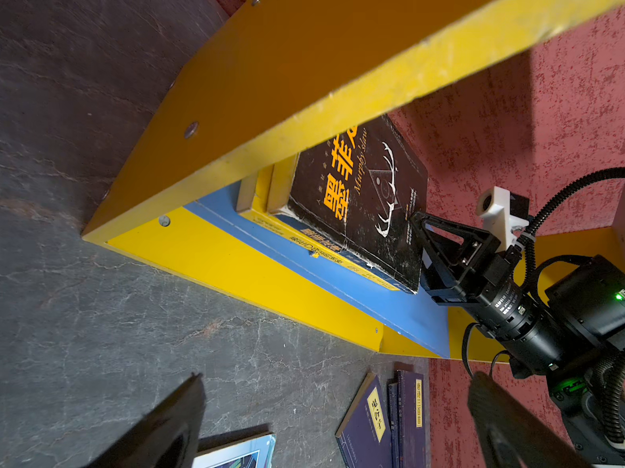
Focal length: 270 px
**To bring the camera into contact with one of the yellow book at 254,187 or the navy book at 362,434, which needs less travel?
[1] the yellow book
[2] the navy book**
[1] the yellow book

**Suppose each object is pasted where the other one was. Is the navy book at 362,434 now to the right or left of the yellow book at 254,187?
[1] left
[2] right**
[1] left

**In a left-right mirrored copy of the photo, which side of the navy book at 362,434 is the yellow book at 254,187 on, left or right?
[1] right
[2] left**
[1] right

**Would the navy book at 362,434 take up less of the picture if it were relocated to the yellow book at 254,187's position?
[1] yes
[2] no**
[2] no

**If the photo were read like a map with north at the top, which of the navy book at 362,434 or the yellow book at 254,187 would be further south?
[1] the navy book
[2] the yellow book**
[1] the navy book

